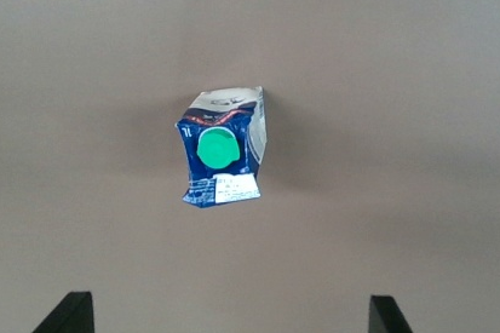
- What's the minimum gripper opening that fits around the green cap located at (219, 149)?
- About 3.3cm, judging by the image.
